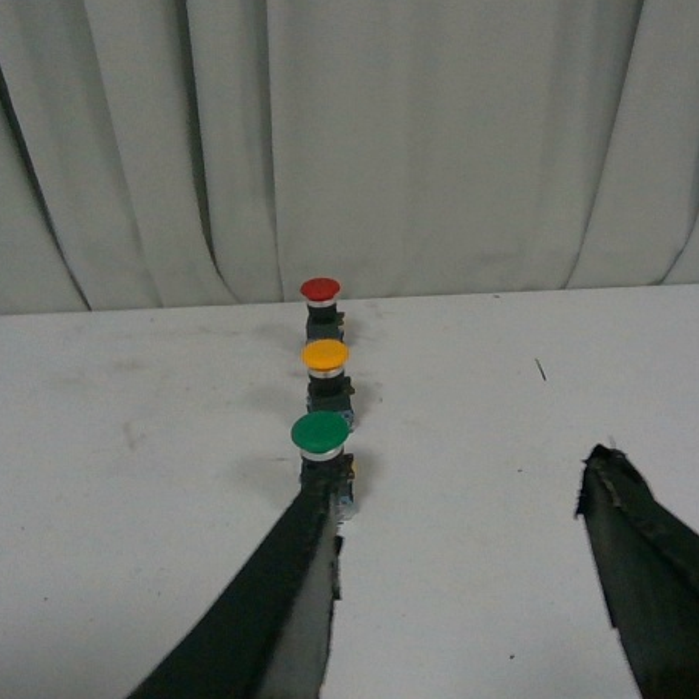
Range to the green-capped button? 0.394 m
Is the target, the green-capped button, left or right of where the fingers are? Left
How far left or right should I steer the arm to line up with the yellow cap? 0.054 m left
